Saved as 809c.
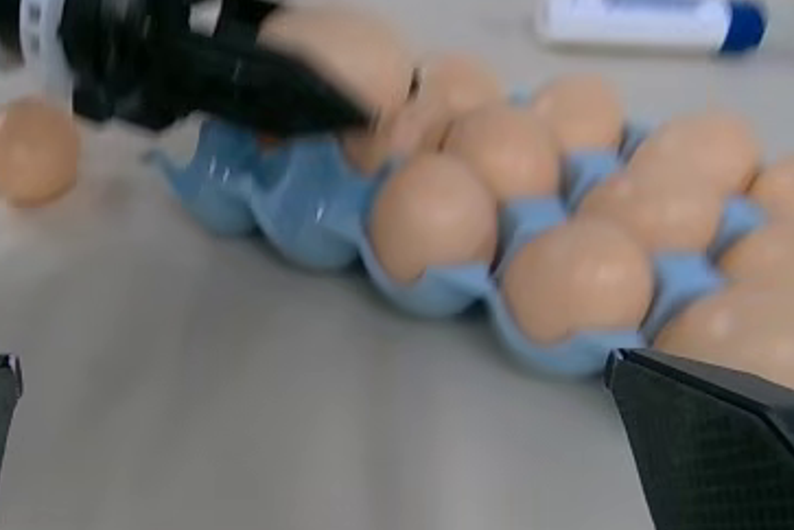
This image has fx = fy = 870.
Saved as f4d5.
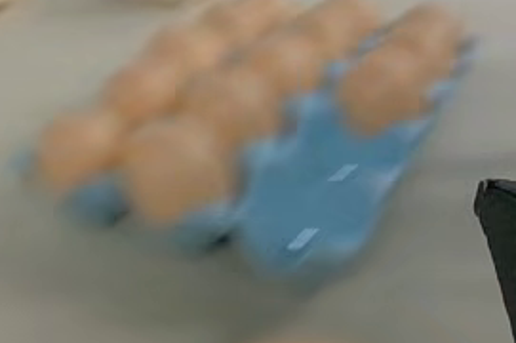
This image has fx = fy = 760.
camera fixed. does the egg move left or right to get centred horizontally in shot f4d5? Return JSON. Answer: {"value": "right"}
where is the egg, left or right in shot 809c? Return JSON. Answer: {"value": "right"}
